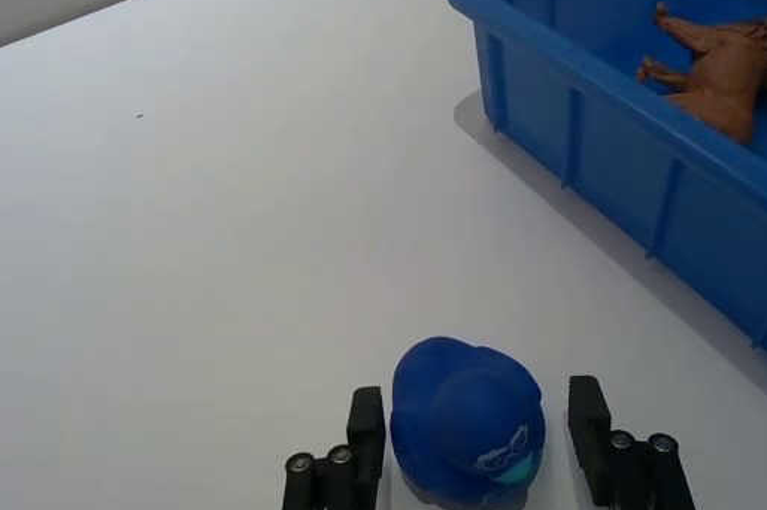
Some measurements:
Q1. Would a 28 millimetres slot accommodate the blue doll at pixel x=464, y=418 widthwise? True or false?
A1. False.

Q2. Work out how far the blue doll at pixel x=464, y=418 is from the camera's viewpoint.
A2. 6 inches.

